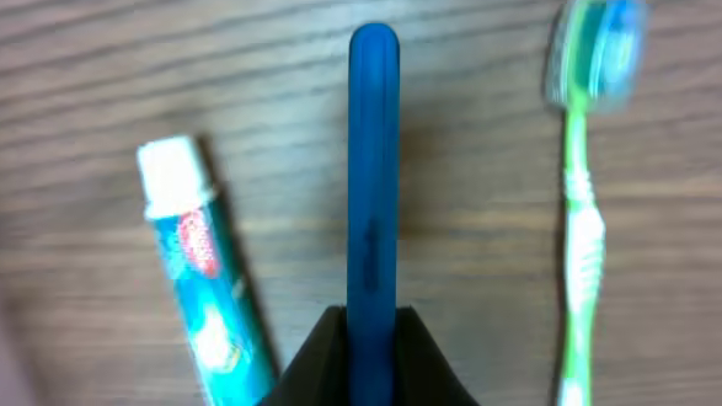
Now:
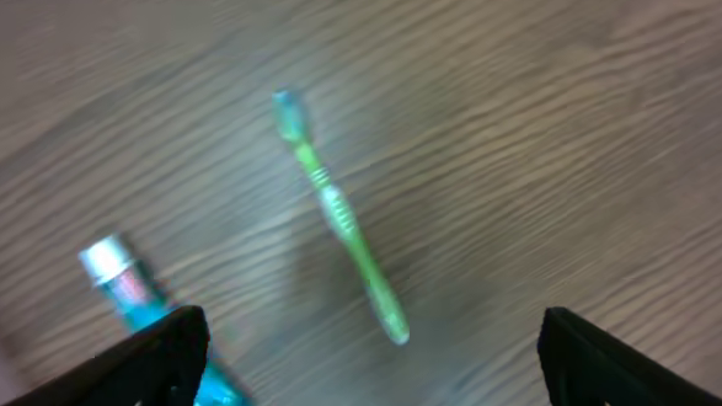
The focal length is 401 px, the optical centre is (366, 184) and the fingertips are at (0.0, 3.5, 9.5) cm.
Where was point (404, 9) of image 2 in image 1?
out of view
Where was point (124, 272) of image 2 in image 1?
[194, 212]
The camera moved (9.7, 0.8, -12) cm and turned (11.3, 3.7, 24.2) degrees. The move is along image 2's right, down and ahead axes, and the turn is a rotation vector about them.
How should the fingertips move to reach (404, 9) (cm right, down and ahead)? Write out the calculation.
Same point in image 1: out of view, so can't triangulate
Depth ≈ 28.0 cm
Right of the camera = (x − centre x) × depth ÷ focal length = (404 − 366) × 28.0 ÷ 401 = 2.7 cm
Down from the camera = (y − centre y) × depth ÷ focal length = (9 − 184) × 28.0 ÷ 401 = -12.2 cm
Offset = (right, down, depth) − fingertips = (2.7, -12.2, 28.0) − (0.0, 3.5, 9.5) = (2.7, -15.7, 18.5) cm
Between the fingers? no
